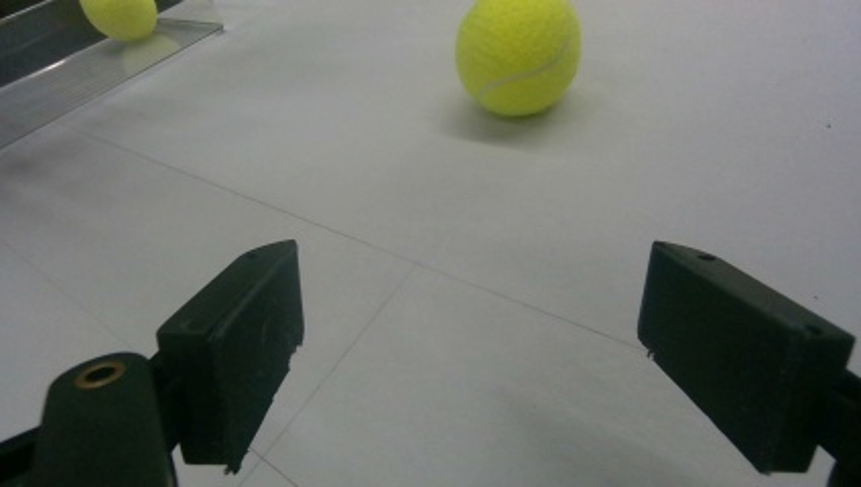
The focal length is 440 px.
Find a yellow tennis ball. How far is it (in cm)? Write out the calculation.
Position in the image: (518, 37)
Edge pixels: (457, 57), (577, 57)
Size in pixels = 577 - 457 = 120 px
Actual size ≈ 5.9 cm
Depth = focal length × actual size / size in pixels = 440 × 5.9 / 120 = 21.6 cm
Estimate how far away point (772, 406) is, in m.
0.068
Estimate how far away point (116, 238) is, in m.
0.242
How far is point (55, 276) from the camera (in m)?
0.228
